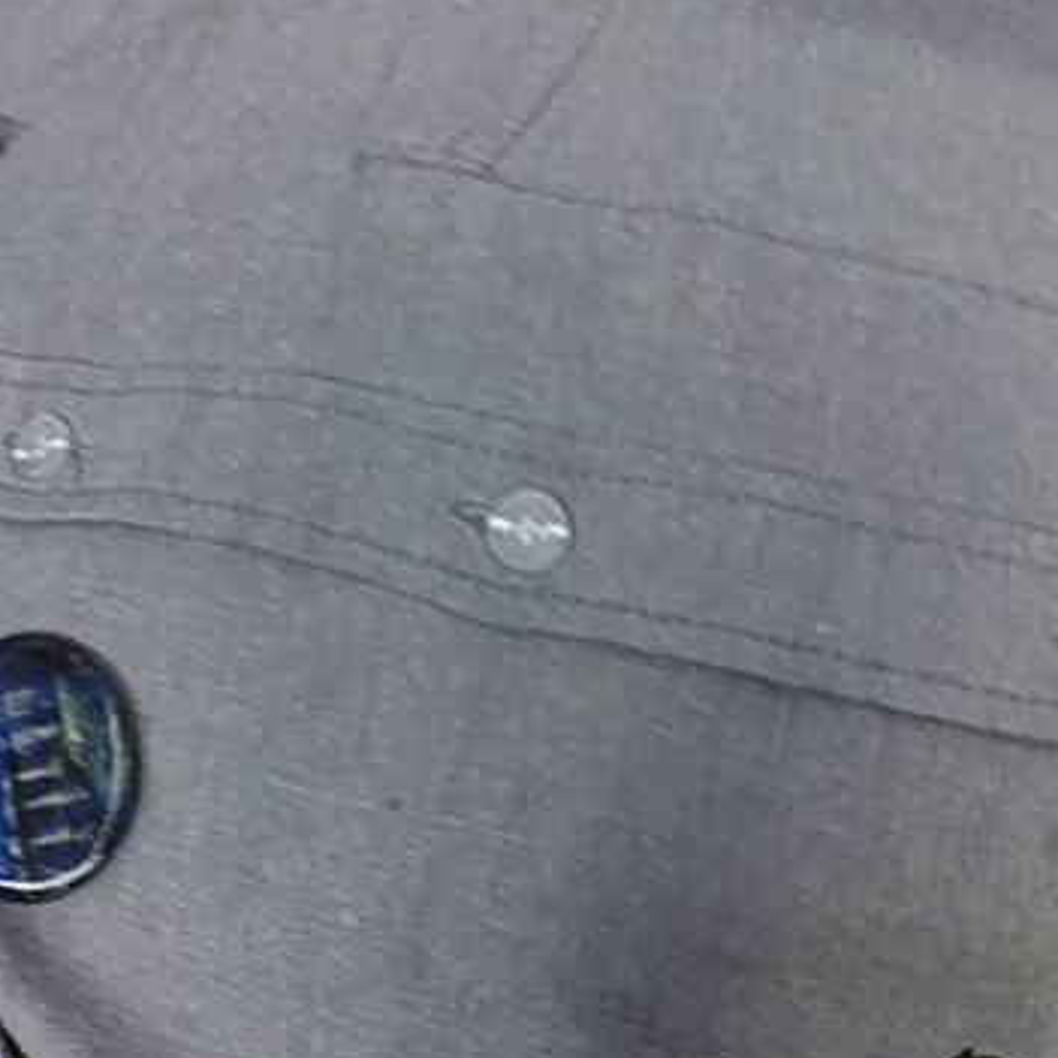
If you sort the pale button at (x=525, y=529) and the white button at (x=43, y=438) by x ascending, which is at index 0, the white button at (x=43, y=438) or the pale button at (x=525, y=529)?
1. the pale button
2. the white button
2
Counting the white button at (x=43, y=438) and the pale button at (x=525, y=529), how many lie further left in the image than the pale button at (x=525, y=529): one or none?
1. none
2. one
2
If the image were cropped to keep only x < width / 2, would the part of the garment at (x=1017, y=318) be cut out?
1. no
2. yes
2
